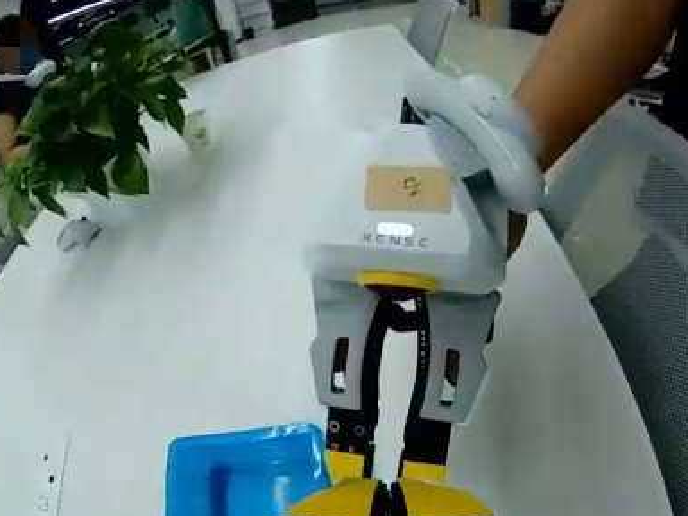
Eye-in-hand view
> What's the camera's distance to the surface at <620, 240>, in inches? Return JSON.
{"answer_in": 13.1}
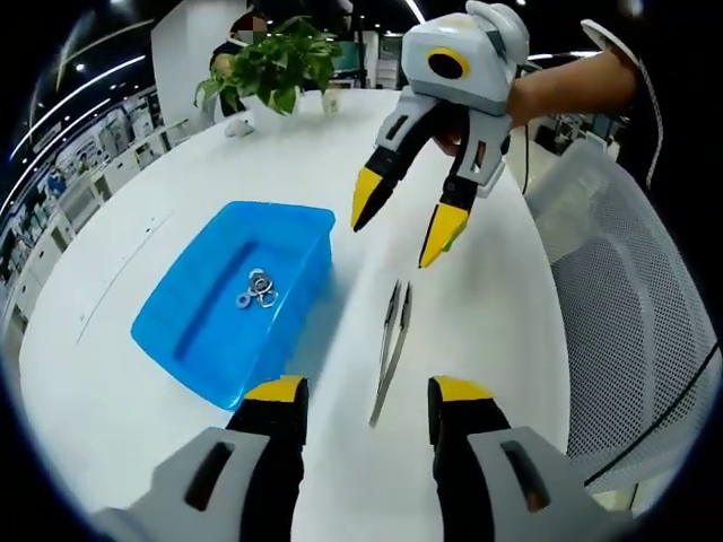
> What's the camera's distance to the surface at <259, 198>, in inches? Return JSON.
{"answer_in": 12.2}
